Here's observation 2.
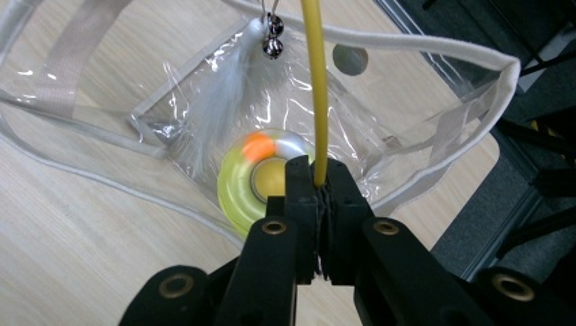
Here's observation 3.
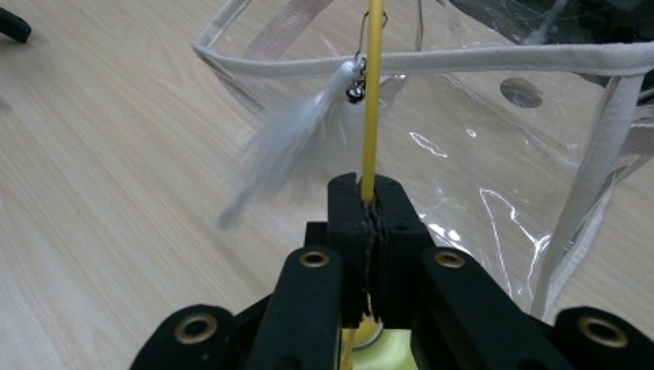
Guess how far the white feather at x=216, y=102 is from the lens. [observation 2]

13.4 inches

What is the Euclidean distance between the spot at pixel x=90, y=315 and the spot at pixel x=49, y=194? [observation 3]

4.4 inches

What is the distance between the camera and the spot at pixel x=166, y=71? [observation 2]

13.0 inches

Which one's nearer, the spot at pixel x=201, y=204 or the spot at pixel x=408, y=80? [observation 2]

the spot at pixel x=201, y=204

